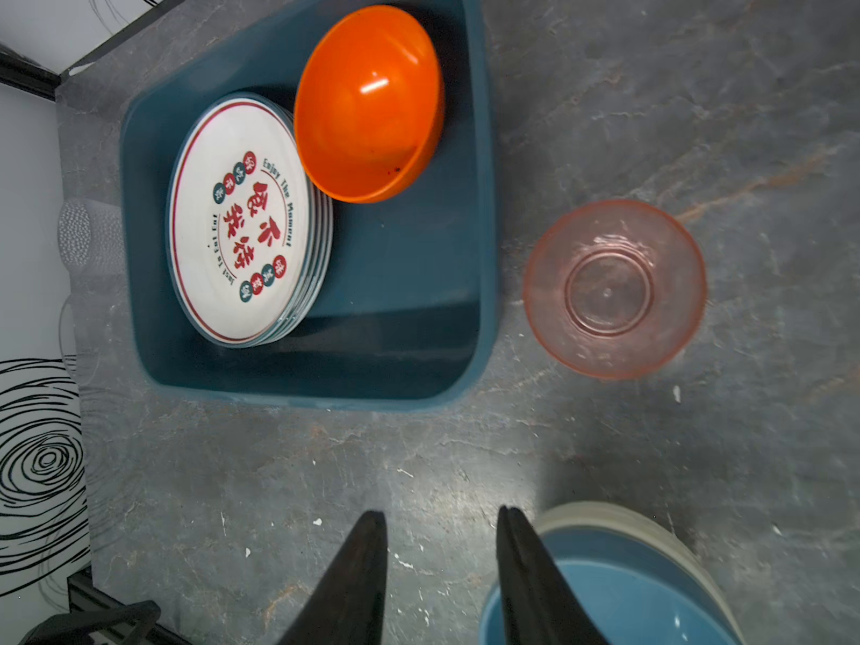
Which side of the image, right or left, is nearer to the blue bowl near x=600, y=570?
Right.
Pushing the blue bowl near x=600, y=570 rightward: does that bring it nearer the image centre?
No.
